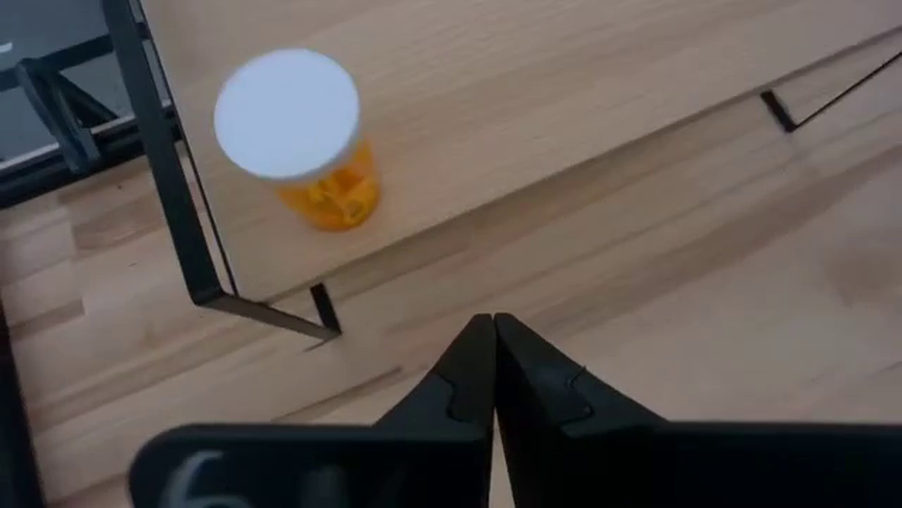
2cm of clearance, enough for the white cap? Yes or no?
=> no
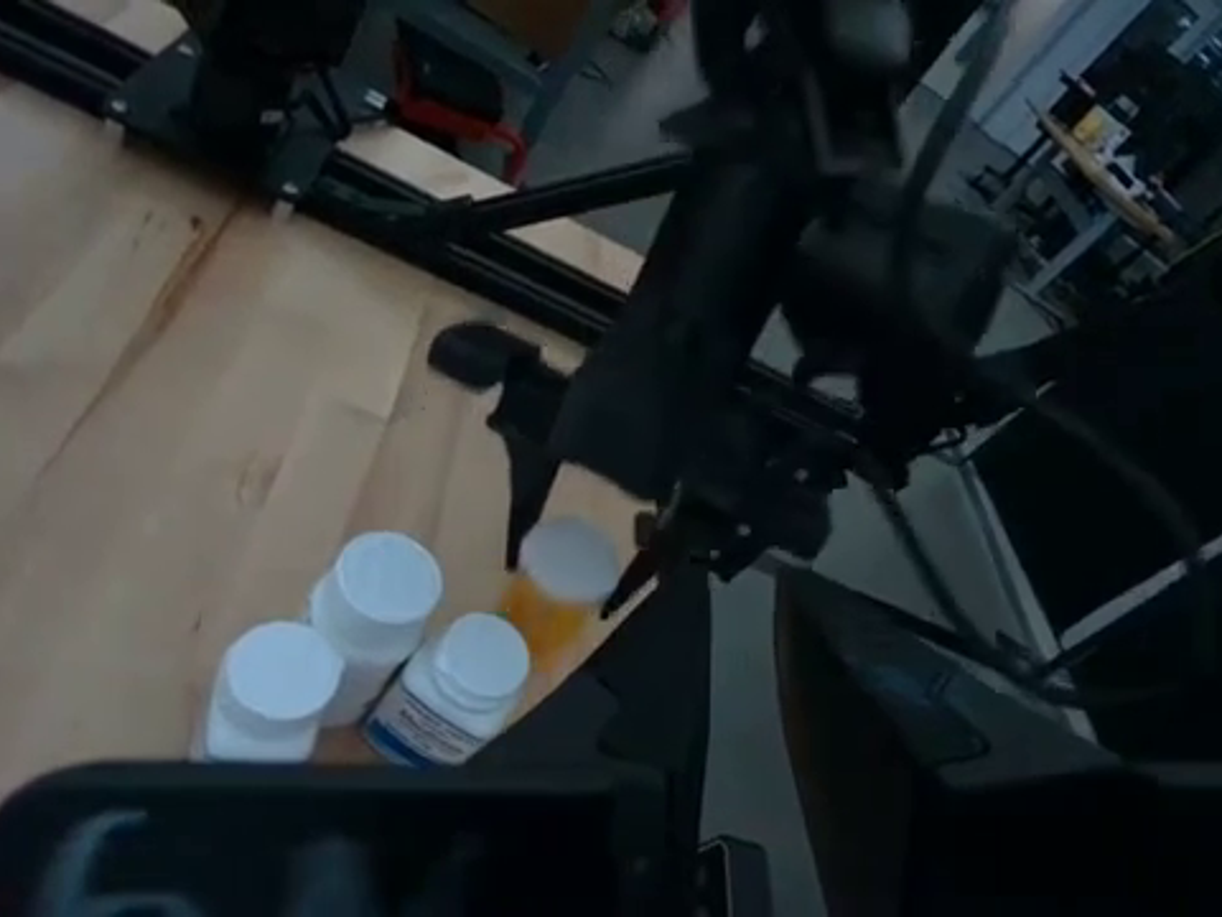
10cm of clearance, enough for the white bottle cap at pixel (563, 559)? Yes or no?
=> yes
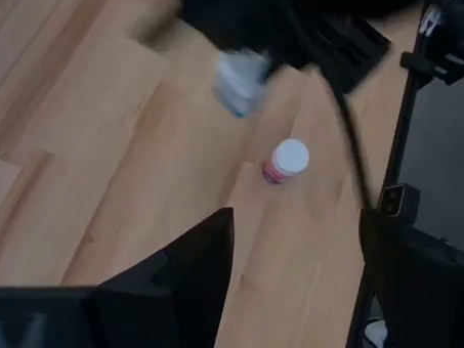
2cm of clearance, enough for the white round cap? Yes or no?
=> no
